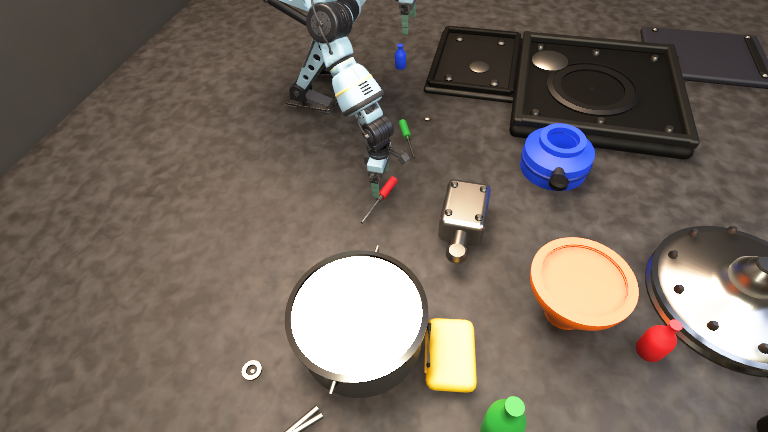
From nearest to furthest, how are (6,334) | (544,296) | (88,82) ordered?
(544,296) → (6,334) → (88,82)

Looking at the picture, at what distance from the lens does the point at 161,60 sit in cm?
202.3

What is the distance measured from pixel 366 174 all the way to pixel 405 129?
24.0cm

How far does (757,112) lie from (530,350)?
1.336 meters

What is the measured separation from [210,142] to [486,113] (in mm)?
1041

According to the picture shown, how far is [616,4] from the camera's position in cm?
216.6

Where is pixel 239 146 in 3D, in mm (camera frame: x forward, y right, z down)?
(1637, -530, -255)

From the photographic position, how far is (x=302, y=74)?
1644mm

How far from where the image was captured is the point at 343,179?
4.955 ft

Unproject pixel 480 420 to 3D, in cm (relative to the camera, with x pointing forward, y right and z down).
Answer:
(101.8, 22.0, 46.7)

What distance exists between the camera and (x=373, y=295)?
1.066 m

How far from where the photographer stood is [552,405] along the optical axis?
103.2cm

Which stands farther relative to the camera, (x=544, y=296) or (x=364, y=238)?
(x=364, y=238)

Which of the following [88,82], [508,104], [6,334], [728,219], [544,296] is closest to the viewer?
[544,296]

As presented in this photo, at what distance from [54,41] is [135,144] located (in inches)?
20.04

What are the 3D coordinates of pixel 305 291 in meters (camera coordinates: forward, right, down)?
(1.080, -0.190, 0.183)

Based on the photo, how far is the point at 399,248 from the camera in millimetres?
1324

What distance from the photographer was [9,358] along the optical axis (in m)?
1.160

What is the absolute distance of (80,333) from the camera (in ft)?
3.922

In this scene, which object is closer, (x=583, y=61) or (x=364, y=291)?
(x=364, y=291)

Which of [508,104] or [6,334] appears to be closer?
[6,334]

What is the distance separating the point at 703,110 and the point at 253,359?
1771 mm

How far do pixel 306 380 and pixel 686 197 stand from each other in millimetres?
1266
